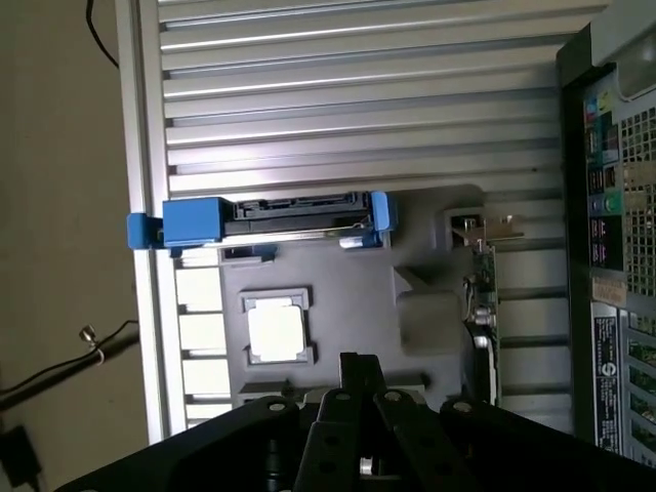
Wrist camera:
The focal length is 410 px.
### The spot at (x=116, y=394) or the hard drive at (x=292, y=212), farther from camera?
spot at (x=116, y=394)

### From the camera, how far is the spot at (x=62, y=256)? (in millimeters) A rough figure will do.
1238

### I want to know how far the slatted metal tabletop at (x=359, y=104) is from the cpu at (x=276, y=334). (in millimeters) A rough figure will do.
194

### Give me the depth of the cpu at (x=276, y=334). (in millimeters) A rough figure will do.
313

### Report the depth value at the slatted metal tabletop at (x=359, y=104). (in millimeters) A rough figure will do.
323

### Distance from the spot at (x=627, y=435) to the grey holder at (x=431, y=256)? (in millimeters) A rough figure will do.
192

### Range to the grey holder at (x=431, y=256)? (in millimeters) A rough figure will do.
314

